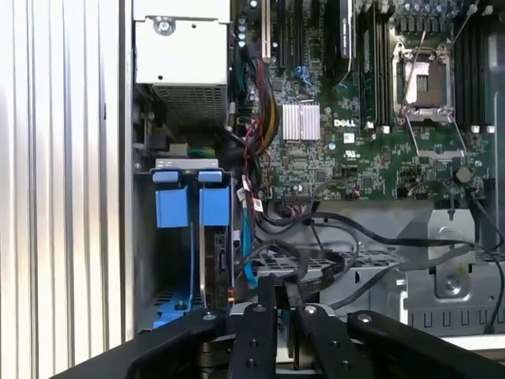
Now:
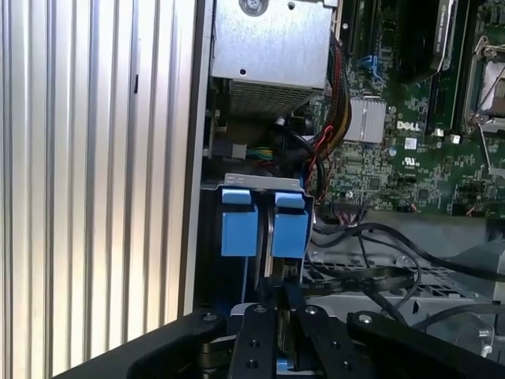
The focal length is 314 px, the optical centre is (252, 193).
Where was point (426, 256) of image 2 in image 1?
[377, 238]
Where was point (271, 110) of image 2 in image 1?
[209, 115]
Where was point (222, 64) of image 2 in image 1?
[143, 73]
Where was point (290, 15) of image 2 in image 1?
[194, 32]
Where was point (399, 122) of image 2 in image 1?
[336, 121]
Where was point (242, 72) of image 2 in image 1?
[160, 77]
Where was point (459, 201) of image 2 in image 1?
[402, 186]
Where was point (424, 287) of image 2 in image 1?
[368, 261]
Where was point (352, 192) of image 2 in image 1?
[301, 185]
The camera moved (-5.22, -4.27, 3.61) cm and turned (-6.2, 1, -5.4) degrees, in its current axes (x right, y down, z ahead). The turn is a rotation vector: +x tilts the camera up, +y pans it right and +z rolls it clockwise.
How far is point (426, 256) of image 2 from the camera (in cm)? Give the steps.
Same point in image 1: (377, 238)
Lens distortion: small
Without the rotation = (377, 238) rotated by (6.2, -1, 5.4) degrees = (366, 215)
Parallax in x = 366 - 426 = -60 px
Pixels from centre = 366 - 252 = 114 px
Depth = (focal length × move right - pixels from centre × move ahead) / parallax = (314 × (-5.22) - 114 × 3.61) / (-60) = (-1639.08 - 411.54) / (-60) = -2050.62 / (-60) = 34.2 cm
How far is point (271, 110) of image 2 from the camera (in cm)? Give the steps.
Same point in image 1: (209, 115)
Lens distortion: small
Without the rotation = (209, 115) rotated by (6.2, -1, 5.4) degrees = (211, 73)
Parallax in x = 211 - 271 = -60 px
Pixels from centre = 211 - 252 = -41 px
Depth = (focal length × move right - pixels from centre × move ahead) / parallax = (314 × (-5.22) - (-41) × 3.61) / (-60) = (-1639.08 - (-148.01)) / (-60) = -1491.07 / (-60) = 24.9 cm
